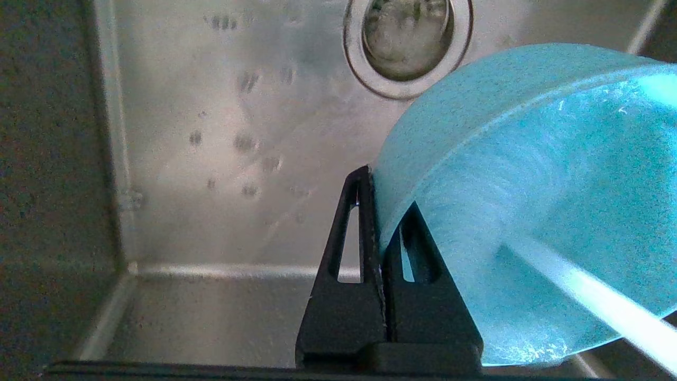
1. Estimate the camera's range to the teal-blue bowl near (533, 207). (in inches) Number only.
7.1
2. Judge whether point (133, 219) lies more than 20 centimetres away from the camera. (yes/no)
yes
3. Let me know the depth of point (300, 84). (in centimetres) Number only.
29.7
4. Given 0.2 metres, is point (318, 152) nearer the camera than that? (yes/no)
no
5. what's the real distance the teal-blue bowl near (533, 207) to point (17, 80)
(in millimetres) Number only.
273
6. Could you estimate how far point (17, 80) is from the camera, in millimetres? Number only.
172
